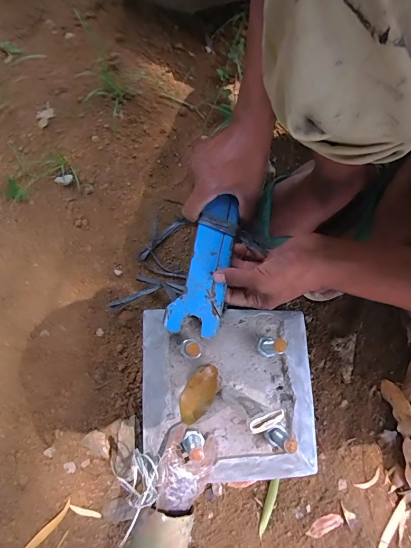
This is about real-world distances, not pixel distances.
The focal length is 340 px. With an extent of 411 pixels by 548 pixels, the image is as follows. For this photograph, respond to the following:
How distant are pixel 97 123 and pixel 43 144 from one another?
0.09 metres

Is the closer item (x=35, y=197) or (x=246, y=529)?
(x=246, y=529)

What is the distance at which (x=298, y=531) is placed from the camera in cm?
43.3

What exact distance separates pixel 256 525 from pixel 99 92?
0.67m

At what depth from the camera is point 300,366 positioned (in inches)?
16.83

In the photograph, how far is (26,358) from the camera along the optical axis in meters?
0.48

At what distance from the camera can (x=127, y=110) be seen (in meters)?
0.56

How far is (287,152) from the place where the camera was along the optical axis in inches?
22.00

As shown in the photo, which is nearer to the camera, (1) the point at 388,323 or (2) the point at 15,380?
(2) the point at 15,380

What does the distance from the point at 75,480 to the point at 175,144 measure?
1.702 ft

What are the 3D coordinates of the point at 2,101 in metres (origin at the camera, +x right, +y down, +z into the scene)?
(-0.337, -0.286, 0.563)

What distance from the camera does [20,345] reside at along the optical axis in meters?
0.49

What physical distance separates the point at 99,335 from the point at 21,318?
0.11m

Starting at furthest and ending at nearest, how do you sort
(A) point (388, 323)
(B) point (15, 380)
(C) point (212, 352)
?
(A) point (388, 323)
(B) point (15, 380)
(C) point (212, 352)

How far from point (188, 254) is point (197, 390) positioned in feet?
0.70

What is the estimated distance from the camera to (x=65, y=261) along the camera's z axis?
51.9 cm

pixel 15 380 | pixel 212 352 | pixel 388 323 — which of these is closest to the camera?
pixel 212 352

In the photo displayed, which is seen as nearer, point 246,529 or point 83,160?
point 246,529

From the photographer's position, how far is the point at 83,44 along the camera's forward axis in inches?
23.00

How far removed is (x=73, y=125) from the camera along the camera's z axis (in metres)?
0.56

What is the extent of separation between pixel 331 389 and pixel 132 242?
367mm

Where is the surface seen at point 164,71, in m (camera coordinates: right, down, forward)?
(-0.069, -0.336, 0.564)

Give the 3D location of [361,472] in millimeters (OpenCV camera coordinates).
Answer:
(212, 271, 462)
